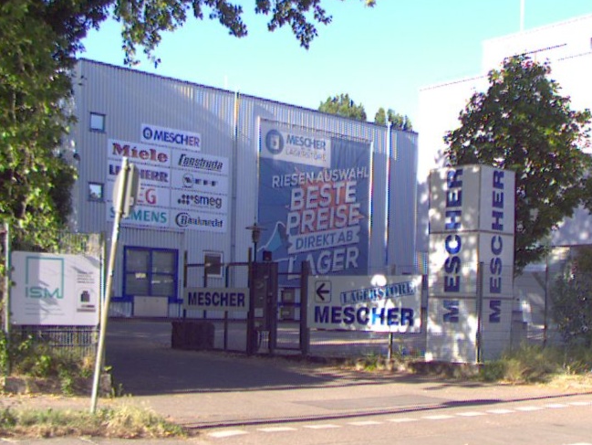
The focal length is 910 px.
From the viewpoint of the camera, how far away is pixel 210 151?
160 feet

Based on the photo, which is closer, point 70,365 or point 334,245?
point 70,365

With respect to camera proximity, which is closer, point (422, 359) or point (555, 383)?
point (555, 383)

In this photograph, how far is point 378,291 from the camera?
69.5 feet

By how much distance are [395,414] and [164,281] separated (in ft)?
117

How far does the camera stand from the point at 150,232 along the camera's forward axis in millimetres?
46080

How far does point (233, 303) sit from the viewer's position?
944 inches

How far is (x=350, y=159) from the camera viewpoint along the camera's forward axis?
2186 inches

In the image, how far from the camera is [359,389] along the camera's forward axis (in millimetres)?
15199

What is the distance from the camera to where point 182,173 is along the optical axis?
47.6 meters

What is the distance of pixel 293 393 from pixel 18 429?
255 inches

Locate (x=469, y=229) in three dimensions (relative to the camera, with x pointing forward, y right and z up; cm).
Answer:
(1998, 379, -17)

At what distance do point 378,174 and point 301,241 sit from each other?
7725 millimetres

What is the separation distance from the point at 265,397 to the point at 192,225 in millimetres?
34810

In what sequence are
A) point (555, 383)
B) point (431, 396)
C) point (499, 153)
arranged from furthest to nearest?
point (499, 153)
point (555, 383)
point (431, 396)

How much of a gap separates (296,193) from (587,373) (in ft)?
114

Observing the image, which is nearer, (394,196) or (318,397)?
(318,397)

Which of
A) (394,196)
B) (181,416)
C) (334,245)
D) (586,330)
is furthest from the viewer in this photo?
(394,196)

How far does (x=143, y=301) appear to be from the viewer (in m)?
45.6

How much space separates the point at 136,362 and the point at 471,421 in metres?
9.99

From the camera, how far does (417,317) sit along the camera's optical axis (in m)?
20.4

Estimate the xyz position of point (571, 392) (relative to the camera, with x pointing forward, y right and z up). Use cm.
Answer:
(1562, 480, -286)

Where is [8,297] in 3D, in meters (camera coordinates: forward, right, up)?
(12.61, -4.02, -1.02)
